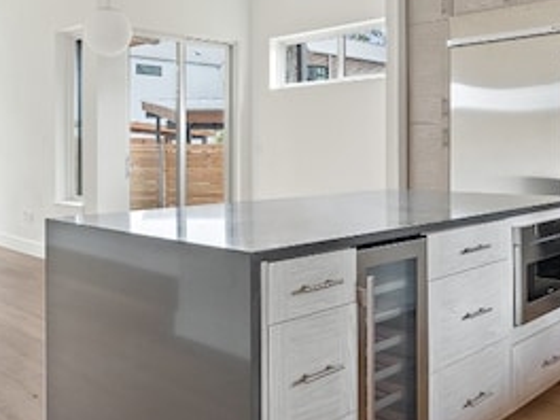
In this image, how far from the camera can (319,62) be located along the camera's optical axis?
651 centimetres

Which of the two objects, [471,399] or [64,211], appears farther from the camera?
[64,211]

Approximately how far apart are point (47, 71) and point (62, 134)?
26.5 inches

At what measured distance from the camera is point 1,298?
483 cm

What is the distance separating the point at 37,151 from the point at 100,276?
498 centimetres

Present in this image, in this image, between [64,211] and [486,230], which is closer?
[486,230]

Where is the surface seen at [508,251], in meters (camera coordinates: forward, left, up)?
(2.52, -0.88, -0.15)

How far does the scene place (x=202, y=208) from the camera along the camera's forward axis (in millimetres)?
2448

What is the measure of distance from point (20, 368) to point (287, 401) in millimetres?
2207

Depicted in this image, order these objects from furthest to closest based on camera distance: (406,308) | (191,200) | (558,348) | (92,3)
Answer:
(191,200), (92,3), (558,348), (406,308)

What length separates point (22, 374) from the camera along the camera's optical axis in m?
3.24

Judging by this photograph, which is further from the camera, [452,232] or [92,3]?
[92,3]

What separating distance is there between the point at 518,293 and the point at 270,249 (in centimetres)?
146

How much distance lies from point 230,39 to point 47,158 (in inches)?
92.0

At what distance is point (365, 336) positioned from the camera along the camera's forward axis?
184 centimetres

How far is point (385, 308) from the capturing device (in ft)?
6.52

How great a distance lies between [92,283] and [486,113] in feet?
10.3

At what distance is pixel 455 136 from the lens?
175 inches

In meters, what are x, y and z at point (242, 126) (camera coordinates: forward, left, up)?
(7.11, 0.43, 0.97)

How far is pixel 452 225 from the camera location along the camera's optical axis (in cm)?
219

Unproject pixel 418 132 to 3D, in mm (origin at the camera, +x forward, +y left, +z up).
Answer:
(4706, -1028, 593)

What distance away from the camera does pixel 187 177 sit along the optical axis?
22.2ft

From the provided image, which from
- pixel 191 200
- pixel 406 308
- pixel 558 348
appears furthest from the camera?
pixel 191 200
